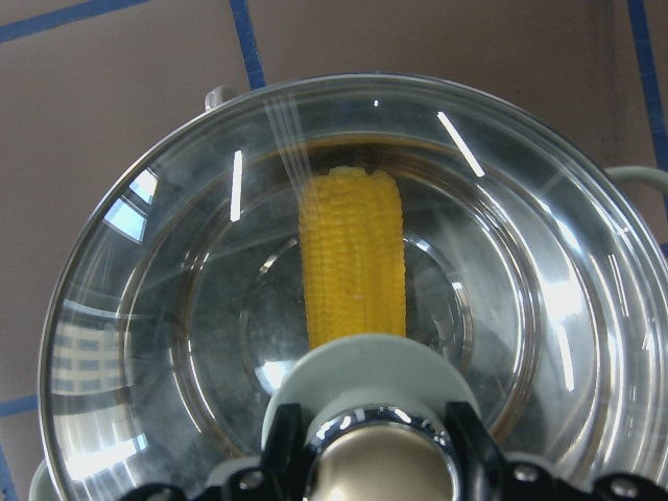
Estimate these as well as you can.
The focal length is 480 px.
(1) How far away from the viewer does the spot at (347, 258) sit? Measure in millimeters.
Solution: roughly 221 mm
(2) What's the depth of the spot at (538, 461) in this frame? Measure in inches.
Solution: roughly 4.5 in
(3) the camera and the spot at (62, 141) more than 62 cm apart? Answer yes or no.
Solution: no
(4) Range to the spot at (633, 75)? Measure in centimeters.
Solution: roughly 30.2 cm
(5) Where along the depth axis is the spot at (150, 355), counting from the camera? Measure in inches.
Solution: roughly 8.8 in
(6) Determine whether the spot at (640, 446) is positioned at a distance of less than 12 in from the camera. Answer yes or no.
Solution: yes
